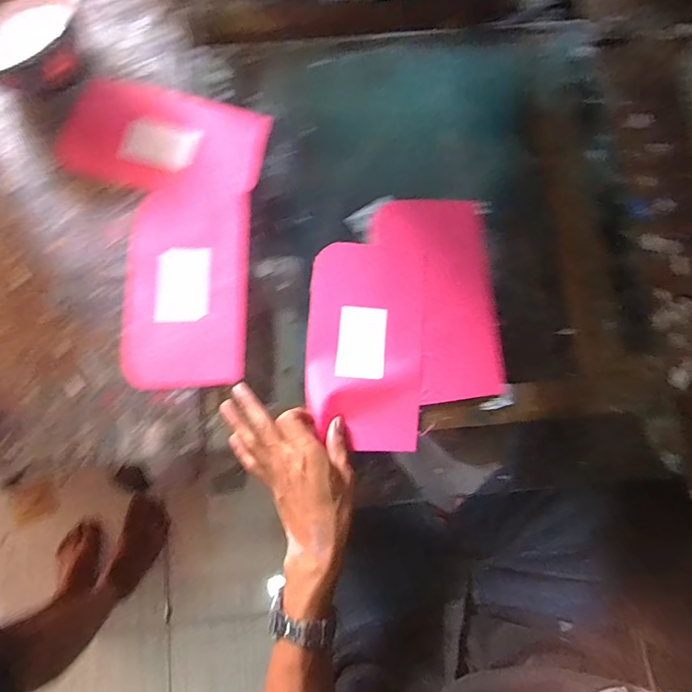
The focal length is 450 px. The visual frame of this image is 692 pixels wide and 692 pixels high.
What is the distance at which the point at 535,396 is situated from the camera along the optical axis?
49.0 cm

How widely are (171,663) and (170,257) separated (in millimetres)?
912

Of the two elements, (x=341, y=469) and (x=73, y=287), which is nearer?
(x=341, y=469)

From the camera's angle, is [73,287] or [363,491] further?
[363,491]

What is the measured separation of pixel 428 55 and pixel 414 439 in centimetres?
56.4

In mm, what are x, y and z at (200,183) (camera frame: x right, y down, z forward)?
(-170, -190, 530)

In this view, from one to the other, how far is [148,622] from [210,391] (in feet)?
2.555

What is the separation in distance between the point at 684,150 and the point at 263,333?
0.704 m

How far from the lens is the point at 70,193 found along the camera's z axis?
52.8 cm

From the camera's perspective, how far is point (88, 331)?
498 millimetres

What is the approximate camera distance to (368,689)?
450mm

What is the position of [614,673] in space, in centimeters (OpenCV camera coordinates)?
(26.8, 32.7, 45.2)

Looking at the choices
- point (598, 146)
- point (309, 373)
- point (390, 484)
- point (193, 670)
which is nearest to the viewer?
point (309, 373)

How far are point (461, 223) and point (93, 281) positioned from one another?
1.386 ft

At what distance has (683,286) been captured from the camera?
0.517 m

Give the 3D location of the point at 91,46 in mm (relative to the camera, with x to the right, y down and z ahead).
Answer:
(-311, -367, 553)

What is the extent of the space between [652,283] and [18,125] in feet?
2.484

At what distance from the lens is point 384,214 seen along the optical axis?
0.525 metres

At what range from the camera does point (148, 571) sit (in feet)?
3.305

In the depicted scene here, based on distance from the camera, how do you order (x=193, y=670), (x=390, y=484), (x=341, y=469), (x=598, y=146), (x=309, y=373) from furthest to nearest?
(x=193, y=670)
(x=390, y=484)
(x=598, y=146)
(x=309, y=373)
(x=341, y=469)

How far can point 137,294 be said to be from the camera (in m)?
0.508

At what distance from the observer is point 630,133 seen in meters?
0.551
